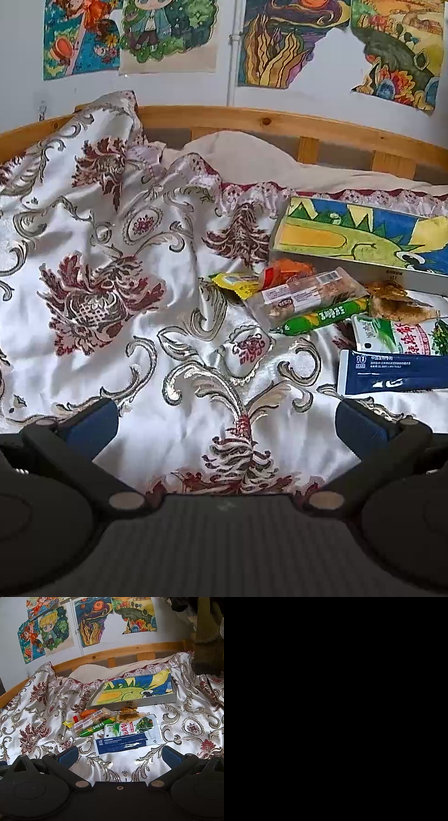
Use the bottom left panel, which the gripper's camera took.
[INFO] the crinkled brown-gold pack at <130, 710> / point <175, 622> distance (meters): 0.742
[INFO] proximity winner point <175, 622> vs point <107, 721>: point <107, 721>
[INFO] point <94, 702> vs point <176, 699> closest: point <176, 699>
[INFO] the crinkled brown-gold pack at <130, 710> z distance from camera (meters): 0.422
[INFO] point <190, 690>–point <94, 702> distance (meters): 0.429
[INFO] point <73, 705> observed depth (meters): 0.629
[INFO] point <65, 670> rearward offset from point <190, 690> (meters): 0.399
